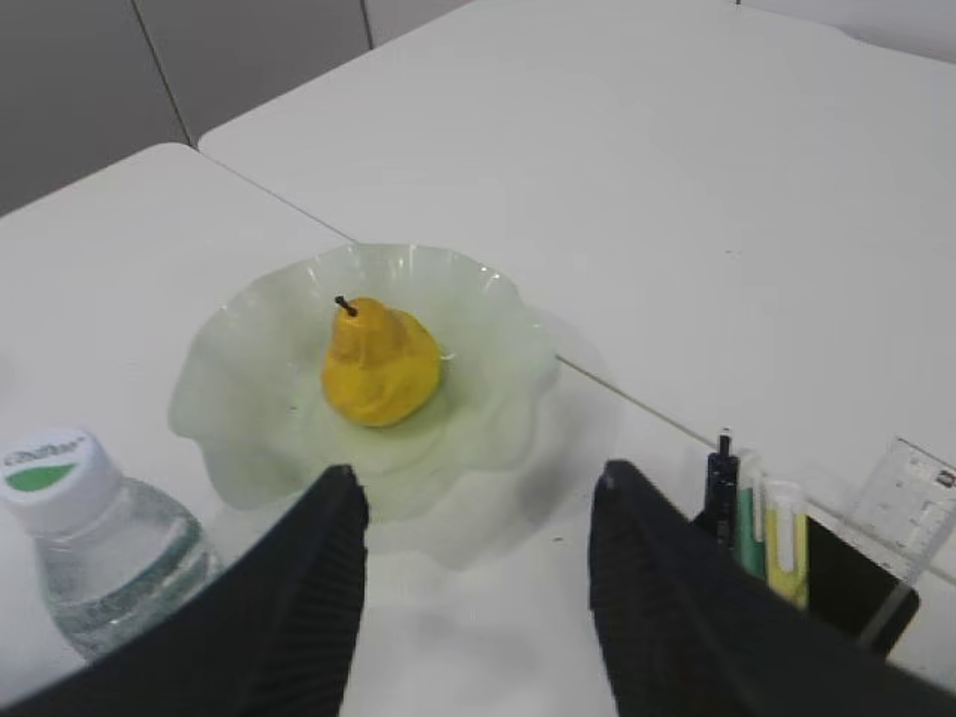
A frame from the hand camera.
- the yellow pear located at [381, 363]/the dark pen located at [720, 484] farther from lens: The yellow pear
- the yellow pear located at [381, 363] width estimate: 7.0 centimeters
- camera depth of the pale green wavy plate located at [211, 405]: 43.4 centimeters
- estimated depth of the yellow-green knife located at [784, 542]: 28.5 centimeters
